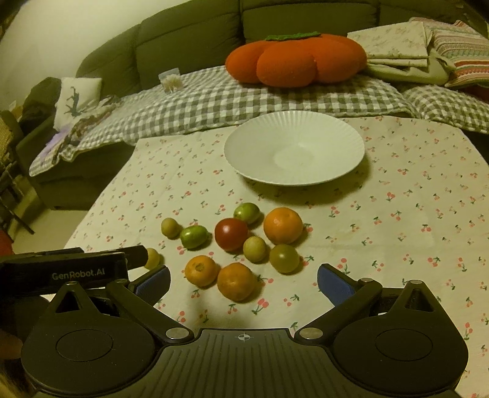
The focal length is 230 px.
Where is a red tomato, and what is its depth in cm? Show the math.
Pixel: (231, 234)
Endpoints: (221, 248), (239, 219)
Size in the image = sqrt((239 - 221)^2 + (248 - 219)^2) = 34 px
Actual size: about 3.8 cm
Distance = focal length * actual size / size in the image = 230 * 3.8 / 34 = 25.7 cm
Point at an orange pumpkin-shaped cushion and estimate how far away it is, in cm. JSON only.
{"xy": [293, 60], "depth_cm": 38.0}
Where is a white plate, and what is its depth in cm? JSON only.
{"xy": [295, 148], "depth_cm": 36.4}
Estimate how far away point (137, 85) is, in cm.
98.0
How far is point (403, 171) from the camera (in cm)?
28.2
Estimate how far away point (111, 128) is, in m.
0.602
